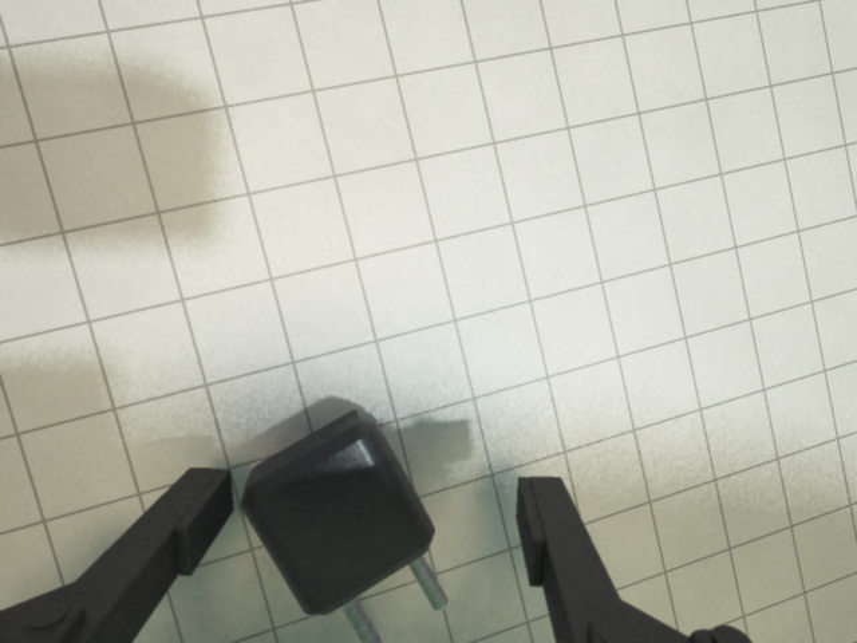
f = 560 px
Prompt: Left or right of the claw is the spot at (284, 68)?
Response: left

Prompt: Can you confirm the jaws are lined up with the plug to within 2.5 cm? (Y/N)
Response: Y

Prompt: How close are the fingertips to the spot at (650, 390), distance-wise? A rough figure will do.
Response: about 9 cm

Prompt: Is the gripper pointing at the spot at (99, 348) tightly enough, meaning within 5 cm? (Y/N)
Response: N

